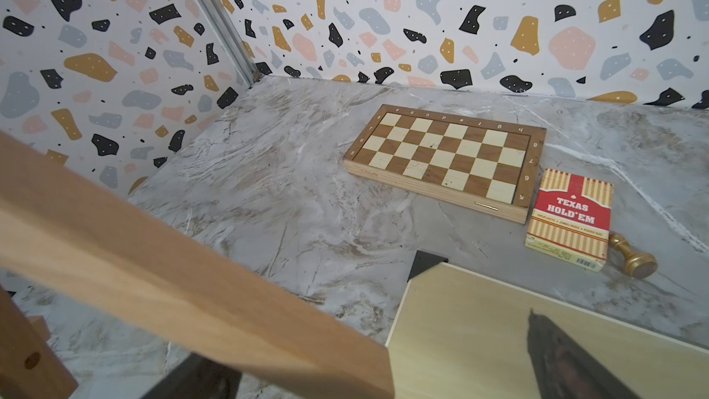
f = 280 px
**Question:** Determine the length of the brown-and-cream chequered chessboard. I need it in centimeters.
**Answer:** 23.6

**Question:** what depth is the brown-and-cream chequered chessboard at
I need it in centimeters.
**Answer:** 34.5

